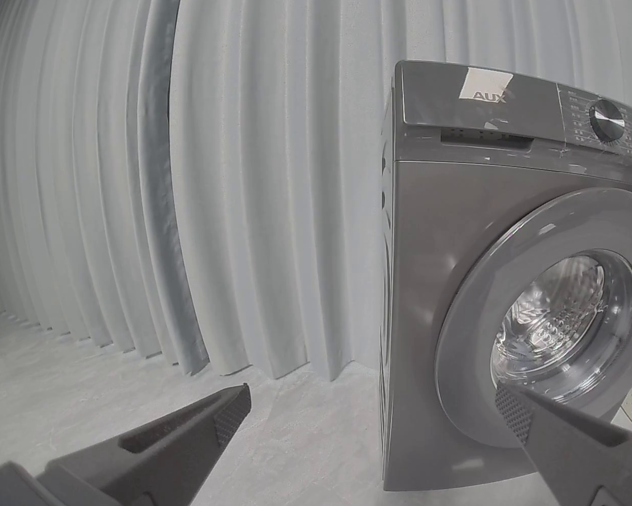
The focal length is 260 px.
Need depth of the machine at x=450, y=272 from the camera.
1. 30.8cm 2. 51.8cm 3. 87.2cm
1. 30.8cm
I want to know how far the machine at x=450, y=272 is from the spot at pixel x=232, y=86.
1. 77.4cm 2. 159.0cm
1. 77.4cm
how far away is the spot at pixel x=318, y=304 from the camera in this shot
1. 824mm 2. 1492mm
1. 824mm
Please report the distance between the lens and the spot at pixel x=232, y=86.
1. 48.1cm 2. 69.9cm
2. 69.9cm
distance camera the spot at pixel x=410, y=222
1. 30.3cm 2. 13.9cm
1. 30.3cm
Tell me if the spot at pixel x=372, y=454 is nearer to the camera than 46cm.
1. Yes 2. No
2. No
